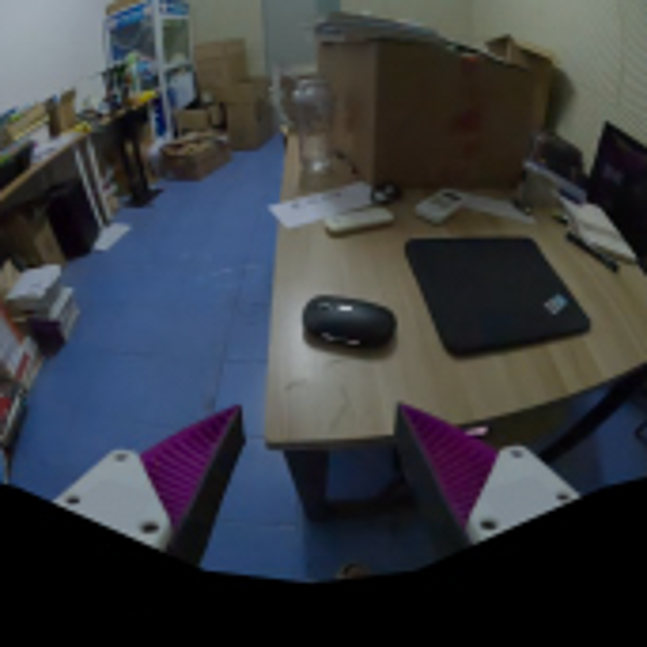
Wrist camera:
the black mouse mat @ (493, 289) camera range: 40.9 centimeters
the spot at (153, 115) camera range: 240.3 centimeters
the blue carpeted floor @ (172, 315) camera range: 139.3 centimeters
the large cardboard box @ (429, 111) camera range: 51.0 centimeters
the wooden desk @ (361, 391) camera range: 32.0 centimeters
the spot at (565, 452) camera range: 65.6 centimeters
